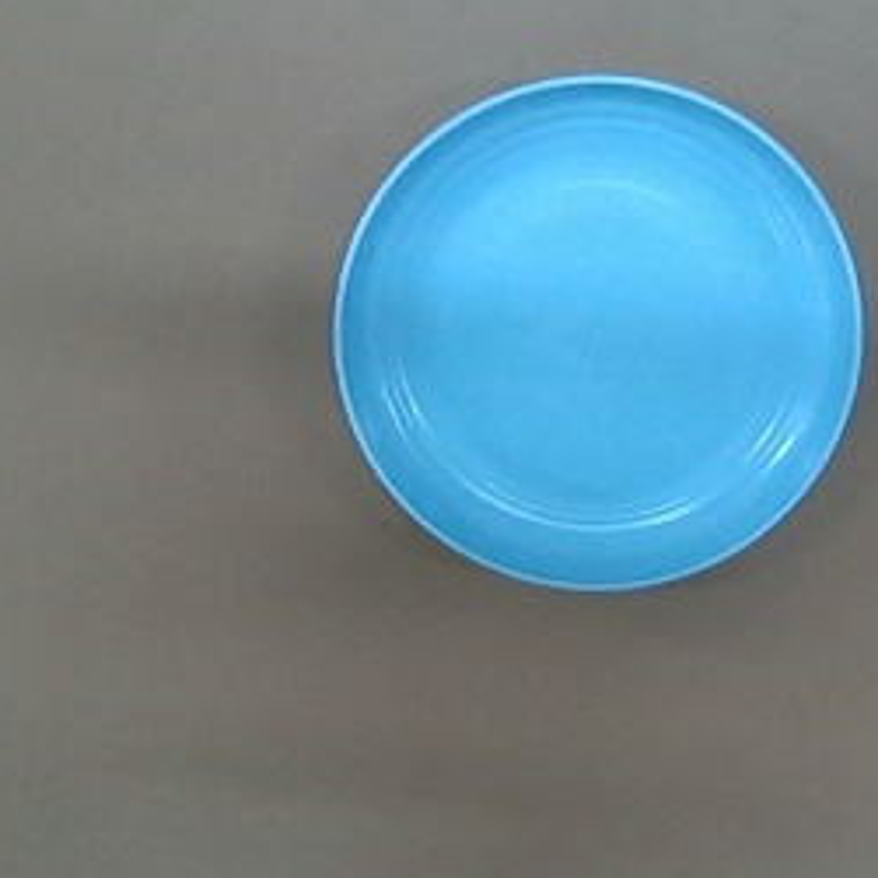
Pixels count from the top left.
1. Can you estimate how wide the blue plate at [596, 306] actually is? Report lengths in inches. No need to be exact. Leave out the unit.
8
